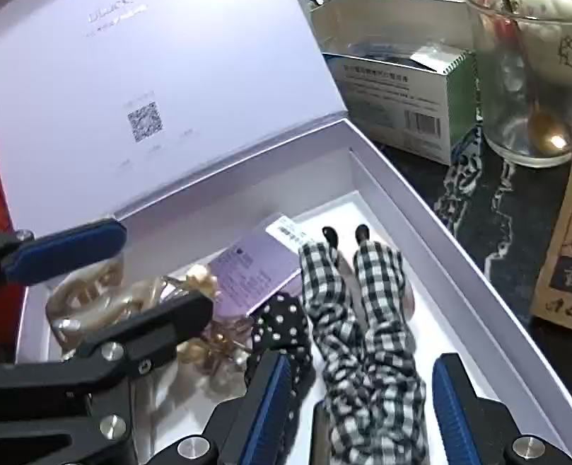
- distance from the open white cardboard gift box at (512, 329) to the black-and-white gingham fabric hair clip at (370, 367): 5cm.
- distance from the surface at (316, 392) to the surface at (556, 431): 11cm.
- distance from the surface at (362, 32) to the surface at (314, 24): 4cm.
- distance from the surface at (288, 217) to the surface at (399, 414): 17cm.
- depth to the open white cardboard gift box at (512, 329): 13cm.
- the surface at (316, 392) depth: 19cm.
- closer one (the surface at (314, 24), the black-and-white gingham fabric hair clip at (370, 367)): The black-and-white gingham fabric hair clip at (370, 367).
